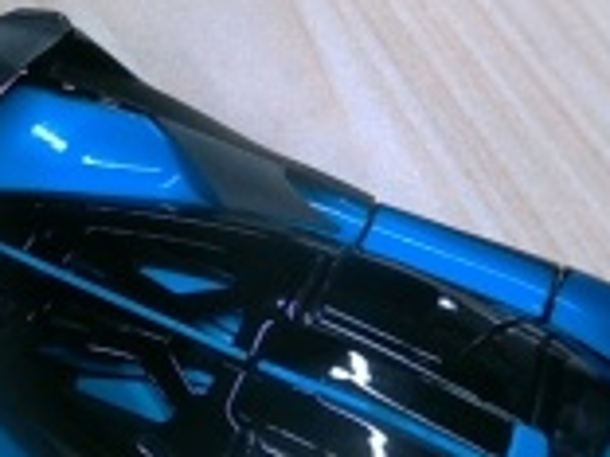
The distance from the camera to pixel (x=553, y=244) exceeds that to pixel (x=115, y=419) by 5 centimetres.
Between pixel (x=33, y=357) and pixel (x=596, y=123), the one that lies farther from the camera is pixel (x=596, y=123).
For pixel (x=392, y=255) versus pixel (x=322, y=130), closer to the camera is pixel (x=392, y=255).
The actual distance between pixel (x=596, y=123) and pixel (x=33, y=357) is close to 10 centimetres.
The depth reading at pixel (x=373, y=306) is 10 centimetres.
